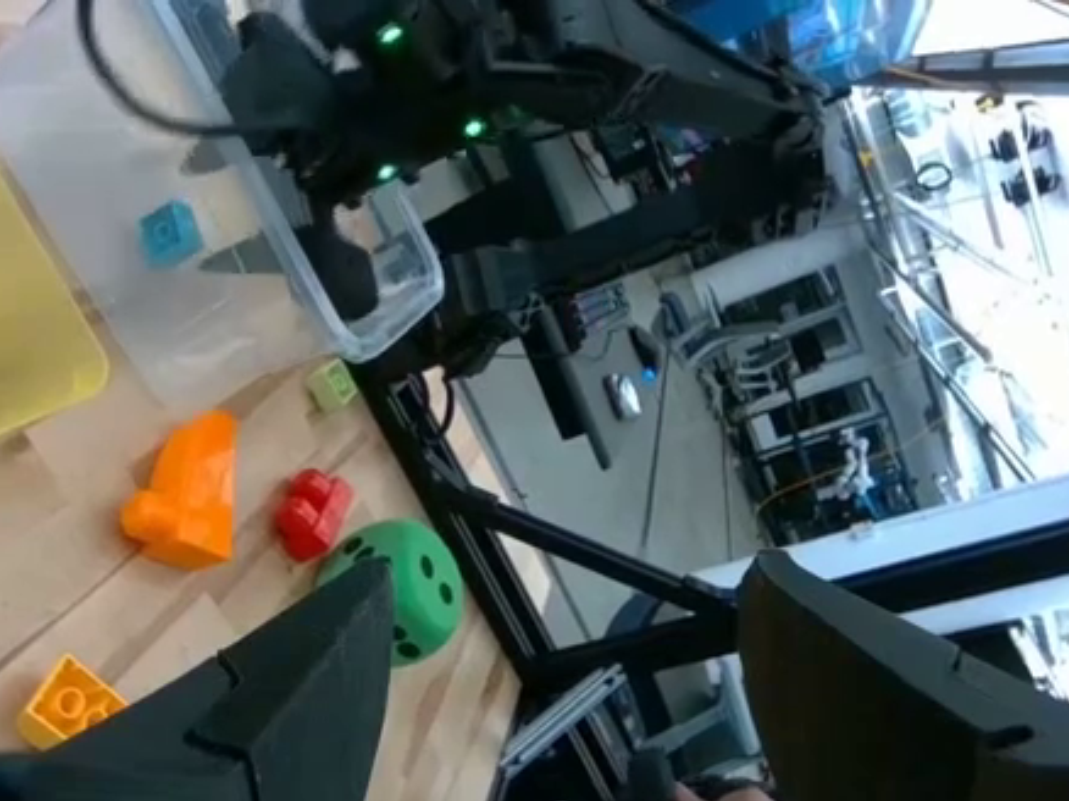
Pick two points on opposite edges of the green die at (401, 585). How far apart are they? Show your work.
Actual size ≈ 10.1 cm
Edges: (353, 534), (448, 635)
Size in the image = √((448 - 353)² + (635 - 534)²) = 139 px
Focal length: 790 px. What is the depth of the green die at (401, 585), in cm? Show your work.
Distance = focal length · actual size / size in the image = 790 · 10.1 / 139 = 57.4 cm
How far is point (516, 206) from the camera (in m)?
1.06
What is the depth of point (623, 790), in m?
0.88
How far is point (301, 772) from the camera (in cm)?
7.1
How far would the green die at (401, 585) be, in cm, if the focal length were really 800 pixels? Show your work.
Distance = focal length · actual size / size in the image = 800 · 10.1 / 139 = 58.1 cm
